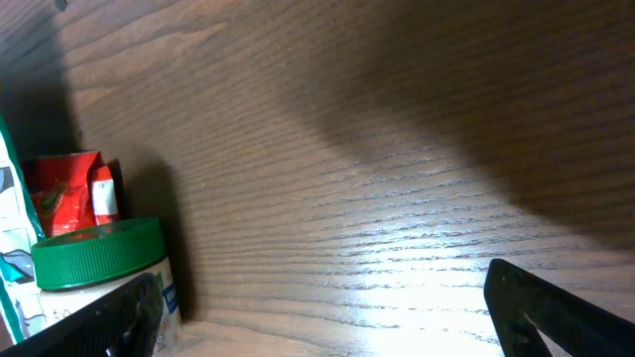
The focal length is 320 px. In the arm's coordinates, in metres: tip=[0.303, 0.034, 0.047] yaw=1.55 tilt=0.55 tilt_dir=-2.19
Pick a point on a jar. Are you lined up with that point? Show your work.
Jar: at (91, 259)
Going straight down, the gripper lands at: (374, 237)
Error right in the picture ≈ -0.136 m
Error up in the picture ≈ -0.018 m
Picture right, in the arm's axes = (cos(yaw), sin(yaw)) = (cos(1.55), sin(1.55)) = (0.021, 1.000)
Picture up, in the arm's axes = (-sin(yaw), cos(yaw)) = (-1.000, 0.021)
Move = error right · picture right + error up · picture up = -0.136 · (0.021, 1.000) + (-0.018) · (-1.000, 0.021) = (0.015, -0.136) m
Goal = tip + move = (0.303, 0.034) + (0.015, -0.136) = (0.318, -0.102) m
Length of the move = √(0.015² + (-0.136)²) = 0.137 m
Lined up (within 0.02 m)? 0.137 ≥ 0.02, so no
